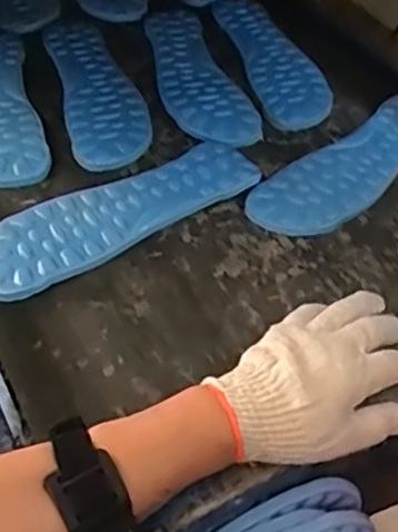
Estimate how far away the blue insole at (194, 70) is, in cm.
73.7
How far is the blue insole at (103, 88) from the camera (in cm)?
70.6
